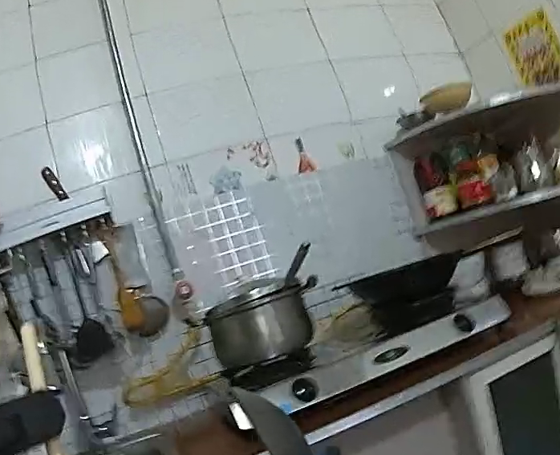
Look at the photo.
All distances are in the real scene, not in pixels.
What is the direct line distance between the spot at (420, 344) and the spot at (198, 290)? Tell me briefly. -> Roughly 0.67m in a straight line.
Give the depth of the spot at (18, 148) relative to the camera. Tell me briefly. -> Looks like 1.36m.
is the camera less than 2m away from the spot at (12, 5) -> yes
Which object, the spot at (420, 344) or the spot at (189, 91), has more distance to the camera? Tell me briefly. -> The farther one is the spot at (189, 91).
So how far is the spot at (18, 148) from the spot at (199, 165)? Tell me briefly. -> I get 0.57m.
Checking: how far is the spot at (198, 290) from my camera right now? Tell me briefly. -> I'd say 1.41m.
